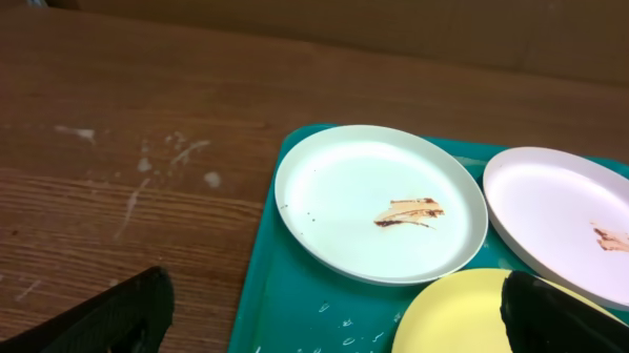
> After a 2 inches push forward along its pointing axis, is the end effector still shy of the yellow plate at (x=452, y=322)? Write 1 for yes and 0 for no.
1
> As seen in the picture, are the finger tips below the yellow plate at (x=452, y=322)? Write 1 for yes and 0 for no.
0.
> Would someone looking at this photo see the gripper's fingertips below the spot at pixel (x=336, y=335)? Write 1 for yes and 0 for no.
0.
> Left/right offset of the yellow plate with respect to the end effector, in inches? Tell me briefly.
Just about 3.1 inches to the right.
